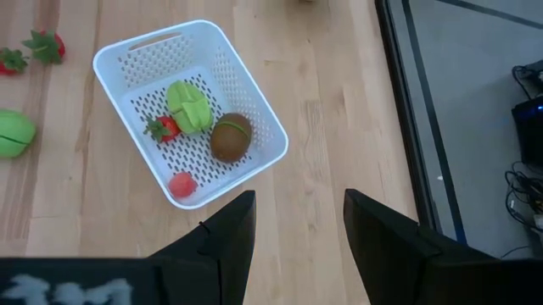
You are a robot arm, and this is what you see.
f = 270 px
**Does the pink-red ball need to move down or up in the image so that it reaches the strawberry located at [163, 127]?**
Up

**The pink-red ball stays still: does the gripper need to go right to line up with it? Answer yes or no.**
No

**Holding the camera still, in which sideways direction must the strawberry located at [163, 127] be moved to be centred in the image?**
Right

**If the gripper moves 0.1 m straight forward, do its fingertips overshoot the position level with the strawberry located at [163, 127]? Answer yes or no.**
No

